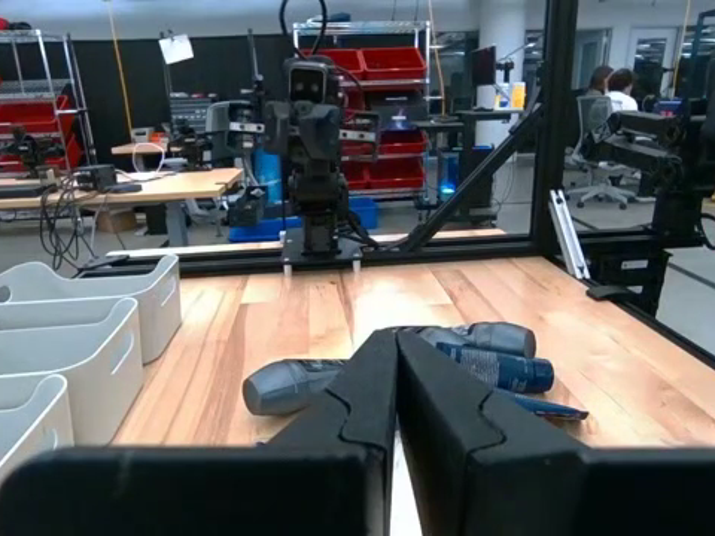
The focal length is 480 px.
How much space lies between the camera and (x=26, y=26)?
3799 mm

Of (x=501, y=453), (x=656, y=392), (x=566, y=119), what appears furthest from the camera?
(x=566, y=119)

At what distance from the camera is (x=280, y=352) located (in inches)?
20.24

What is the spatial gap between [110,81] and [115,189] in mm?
2731

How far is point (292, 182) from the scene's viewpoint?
2.327 feet

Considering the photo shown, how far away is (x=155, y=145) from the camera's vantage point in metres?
3.424

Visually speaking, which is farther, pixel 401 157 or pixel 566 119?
pixel 401 157

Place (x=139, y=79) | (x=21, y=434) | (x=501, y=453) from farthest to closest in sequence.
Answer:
(x=139, y=79), (x=21, y=434), (x=501, y=453)

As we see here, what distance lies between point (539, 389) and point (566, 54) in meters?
0.511

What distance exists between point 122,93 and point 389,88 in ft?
7.426

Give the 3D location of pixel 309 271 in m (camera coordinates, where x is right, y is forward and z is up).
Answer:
(-0.076, 0.761, -0.006)

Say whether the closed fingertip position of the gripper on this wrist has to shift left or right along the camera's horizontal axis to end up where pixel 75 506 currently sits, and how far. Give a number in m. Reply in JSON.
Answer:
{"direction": "left", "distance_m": 0.030}

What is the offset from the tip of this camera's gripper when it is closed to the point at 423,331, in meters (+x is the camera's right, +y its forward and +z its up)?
(0.051, 0.331, -0.037)

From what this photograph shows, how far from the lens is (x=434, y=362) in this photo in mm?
86

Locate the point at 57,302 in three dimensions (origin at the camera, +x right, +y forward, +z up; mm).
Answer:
(-288, 455, -34)

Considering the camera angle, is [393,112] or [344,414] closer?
[344,414]

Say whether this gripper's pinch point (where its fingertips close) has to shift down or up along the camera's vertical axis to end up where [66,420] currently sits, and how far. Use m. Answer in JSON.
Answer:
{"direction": "down", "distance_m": 0.079}

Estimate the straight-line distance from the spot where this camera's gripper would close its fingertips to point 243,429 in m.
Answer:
0.320

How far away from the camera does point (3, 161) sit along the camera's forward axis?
95.42 inches

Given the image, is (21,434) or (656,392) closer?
(21,434)

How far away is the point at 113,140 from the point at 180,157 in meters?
1.781

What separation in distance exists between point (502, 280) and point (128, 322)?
1.610ft

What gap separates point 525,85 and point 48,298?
3735mm

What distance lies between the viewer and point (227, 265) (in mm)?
764

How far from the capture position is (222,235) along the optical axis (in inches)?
133.18

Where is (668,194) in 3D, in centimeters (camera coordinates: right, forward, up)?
(50.9, 79.0, 12.1)

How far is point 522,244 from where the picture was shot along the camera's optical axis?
2.606ft
